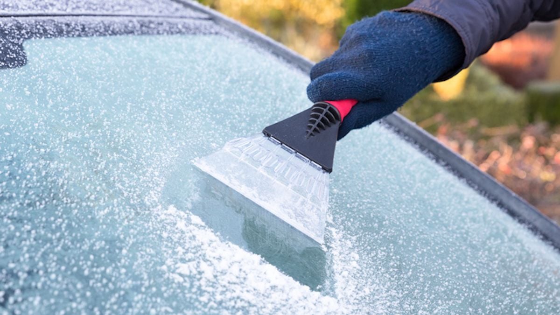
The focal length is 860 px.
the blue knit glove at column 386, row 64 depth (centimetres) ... 61.6
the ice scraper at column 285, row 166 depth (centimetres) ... 57.1
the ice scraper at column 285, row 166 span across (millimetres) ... 99
